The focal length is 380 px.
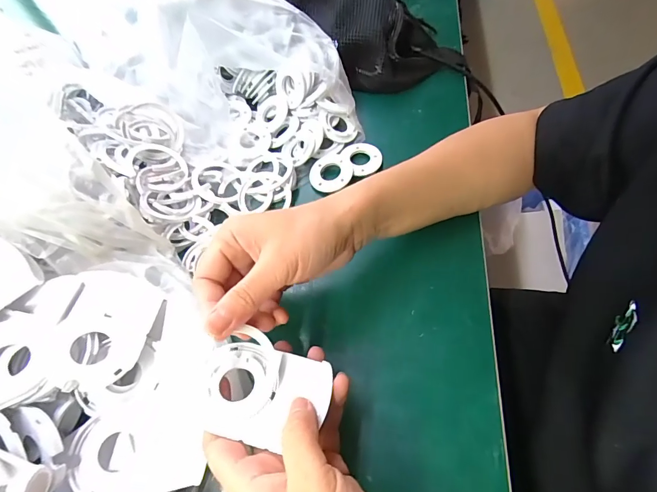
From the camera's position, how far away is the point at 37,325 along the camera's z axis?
0.276m

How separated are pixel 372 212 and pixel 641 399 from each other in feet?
0.664

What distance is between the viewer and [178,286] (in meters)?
0.299

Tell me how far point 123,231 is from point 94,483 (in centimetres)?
17.7

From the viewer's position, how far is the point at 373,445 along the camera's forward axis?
26.2cm

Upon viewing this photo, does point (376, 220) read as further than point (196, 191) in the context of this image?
No

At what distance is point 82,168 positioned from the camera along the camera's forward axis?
0.961ft

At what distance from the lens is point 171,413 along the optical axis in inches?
10.80

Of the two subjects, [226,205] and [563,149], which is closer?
[563,149]

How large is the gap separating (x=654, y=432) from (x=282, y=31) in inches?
18.39

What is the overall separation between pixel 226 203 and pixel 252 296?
0.558ft

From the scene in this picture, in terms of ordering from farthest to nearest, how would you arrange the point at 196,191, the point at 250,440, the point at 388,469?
the point at 196,191, the point at 388,469, the point at 250,440

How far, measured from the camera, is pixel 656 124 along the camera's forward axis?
0.204 meters

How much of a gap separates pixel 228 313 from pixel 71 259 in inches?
5.94

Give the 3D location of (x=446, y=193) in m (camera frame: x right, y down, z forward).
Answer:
(0.097, -0.043, 0.304)

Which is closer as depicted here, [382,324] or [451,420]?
[451,420]

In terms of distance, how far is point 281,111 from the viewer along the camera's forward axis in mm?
432

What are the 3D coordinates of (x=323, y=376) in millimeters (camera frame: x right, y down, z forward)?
(-3, 84, 245)

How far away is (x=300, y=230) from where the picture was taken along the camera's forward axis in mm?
245

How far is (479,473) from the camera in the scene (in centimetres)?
24.4

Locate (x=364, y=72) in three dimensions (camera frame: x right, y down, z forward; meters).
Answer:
(0.047, -0.217, 0.470)

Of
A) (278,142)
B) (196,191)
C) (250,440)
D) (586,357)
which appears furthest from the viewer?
(278,142)

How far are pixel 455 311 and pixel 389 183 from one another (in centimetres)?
12.2
